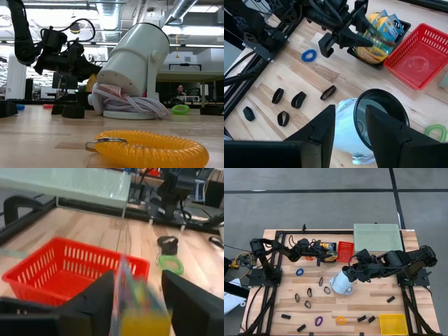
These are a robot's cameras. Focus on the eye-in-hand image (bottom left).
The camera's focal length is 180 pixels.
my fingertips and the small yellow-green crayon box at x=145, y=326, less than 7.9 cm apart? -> yep
